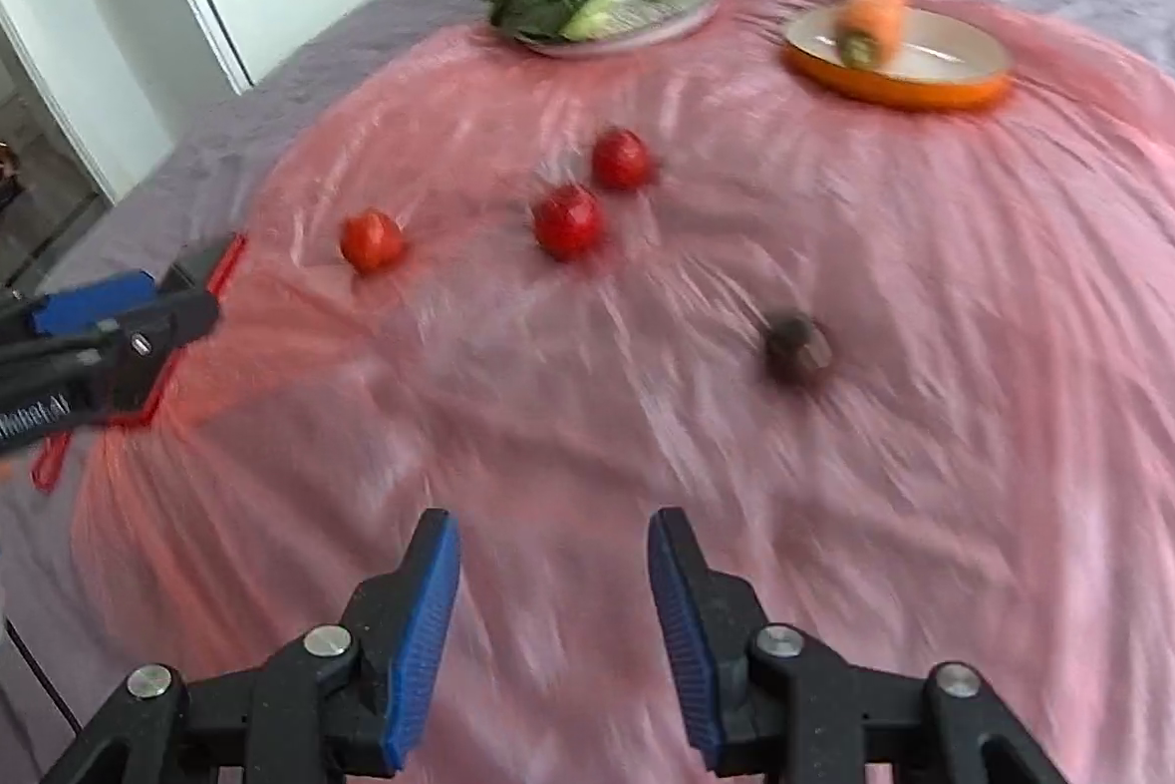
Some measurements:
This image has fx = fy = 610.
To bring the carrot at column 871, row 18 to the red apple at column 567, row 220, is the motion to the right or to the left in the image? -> left
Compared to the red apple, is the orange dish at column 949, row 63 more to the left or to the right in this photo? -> right
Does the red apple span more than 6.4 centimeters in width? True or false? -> false
